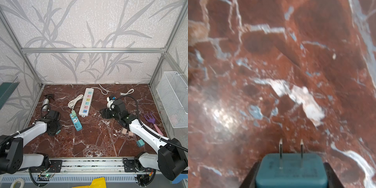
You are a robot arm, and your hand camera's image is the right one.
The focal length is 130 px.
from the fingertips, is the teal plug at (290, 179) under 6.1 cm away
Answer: yes
